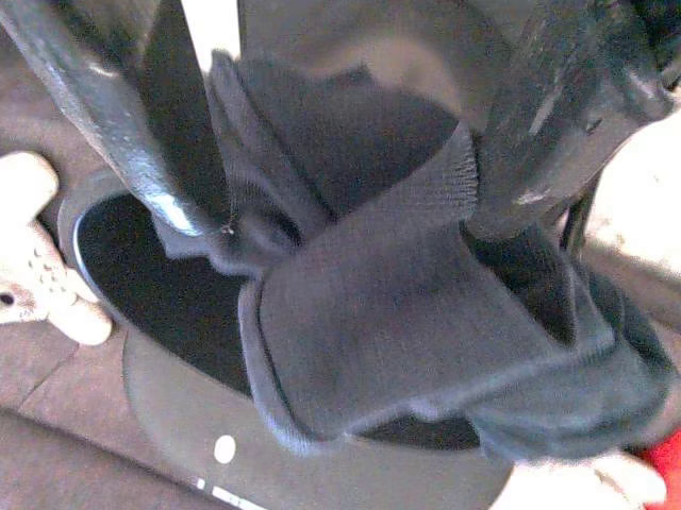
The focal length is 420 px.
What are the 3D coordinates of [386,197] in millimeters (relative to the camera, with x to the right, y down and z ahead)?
(12, -16, 109)

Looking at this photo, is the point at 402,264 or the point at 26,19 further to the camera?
the point at 402,264

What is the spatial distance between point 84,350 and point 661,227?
119.3cm

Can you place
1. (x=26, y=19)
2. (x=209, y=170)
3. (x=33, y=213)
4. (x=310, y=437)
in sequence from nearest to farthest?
(x=26, y=19), (x=209, y=170), (x=310, y=437), (x=33, y=213)

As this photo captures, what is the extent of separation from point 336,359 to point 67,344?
1016 mm

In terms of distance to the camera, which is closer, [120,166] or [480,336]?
[120,166]

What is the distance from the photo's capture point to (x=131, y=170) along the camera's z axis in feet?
0.222

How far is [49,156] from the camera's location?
63.9cm

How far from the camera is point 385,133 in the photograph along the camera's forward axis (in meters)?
0.119

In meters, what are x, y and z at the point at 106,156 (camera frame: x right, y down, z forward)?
(-0.037, -0.016, 0.067)

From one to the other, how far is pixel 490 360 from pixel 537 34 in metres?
0.067

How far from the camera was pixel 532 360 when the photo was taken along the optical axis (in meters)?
0.093

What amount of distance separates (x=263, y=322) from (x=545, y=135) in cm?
8.9

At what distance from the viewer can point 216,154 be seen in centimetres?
8.7

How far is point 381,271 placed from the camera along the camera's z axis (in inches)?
4.35

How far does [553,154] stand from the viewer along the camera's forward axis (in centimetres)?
6.5

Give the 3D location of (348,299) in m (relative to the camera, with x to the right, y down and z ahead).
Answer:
(0.002, 0.011, 0.114)

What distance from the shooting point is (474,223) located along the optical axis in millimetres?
103

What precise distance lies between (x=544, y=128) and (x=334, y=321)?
71 mm

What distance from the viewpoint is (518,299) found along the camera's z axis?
10.6 cm

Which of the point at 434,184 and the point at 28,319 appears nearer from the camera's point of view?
the point at 434,184

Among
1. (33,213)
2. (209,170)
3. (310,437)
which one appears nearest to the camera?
(209,170)
